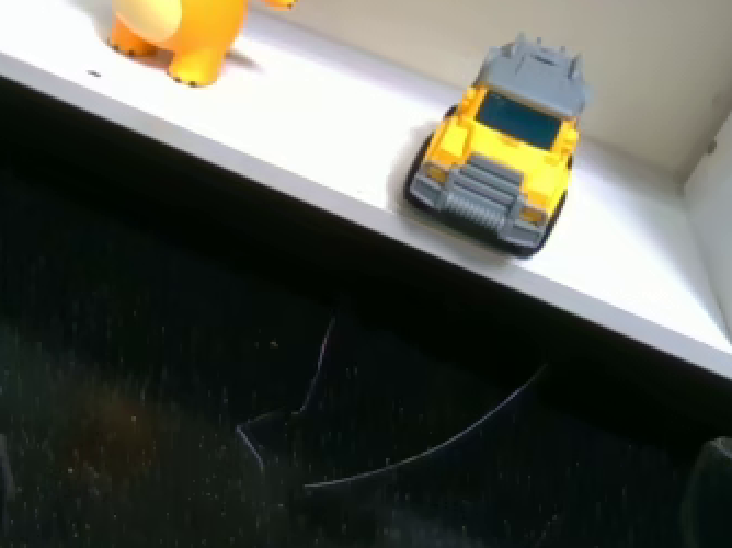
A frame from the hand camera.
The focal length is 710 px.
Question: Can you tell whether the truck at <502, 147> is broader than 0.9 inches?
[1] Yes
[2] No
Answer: 1

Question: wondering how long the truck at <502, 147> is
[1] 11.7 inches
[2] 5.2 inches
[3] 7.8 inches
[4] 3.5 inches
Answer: 4

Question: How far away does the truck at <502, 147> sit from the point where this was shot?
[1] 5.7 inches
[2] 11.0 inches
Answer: 2

